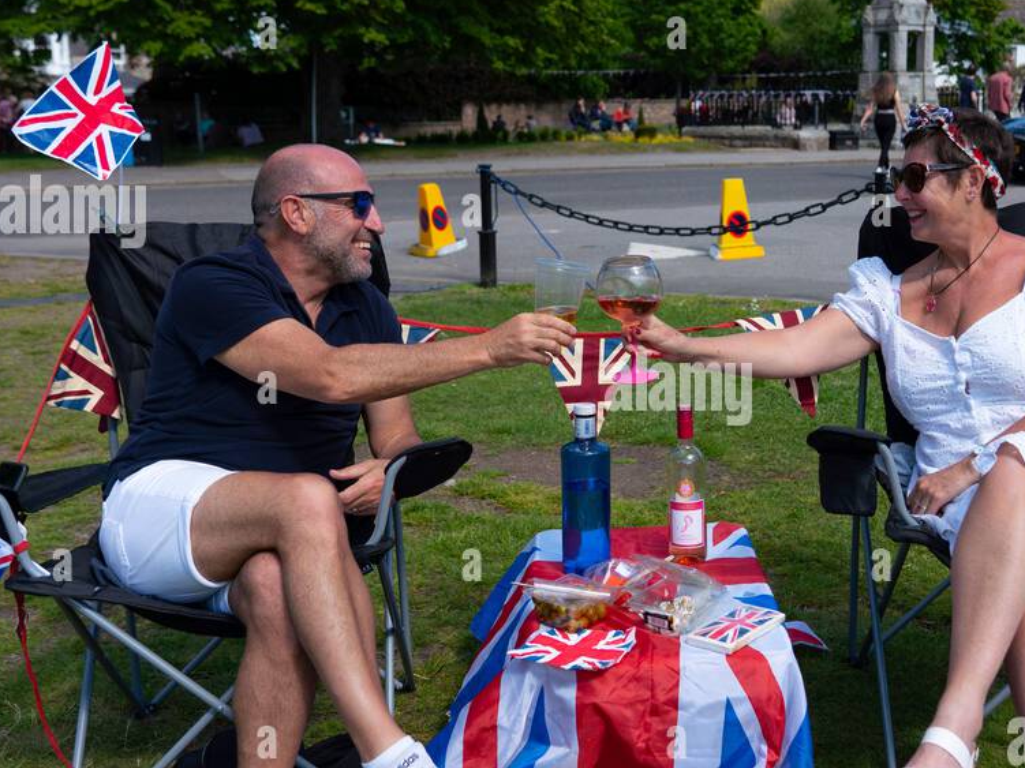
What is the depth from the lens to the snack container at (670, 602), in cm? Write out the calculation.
Edges: (638, 563), (725, 610)
True size across the line of sight ≈ 25.6 cm
Size in the image = √((725 - 638)² + (610 - 563)²) = 99 px
Focal length ≈ 1380 px
Distance = focal length × true size / size in the image = 1380 × 25.6 / 99 = 356.8 cm
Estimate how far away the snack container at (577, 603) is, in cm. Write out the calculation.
Edges: (529, 588), (608, 613)
True size across the line of sight ≈ 20.8 cm
Size in the image = √((608 - 529)² + (613 - 588)²) = 83 px
Distance = focal length × true size / size in the image = 1380 × 20.8 / 83 = 345.8 cm
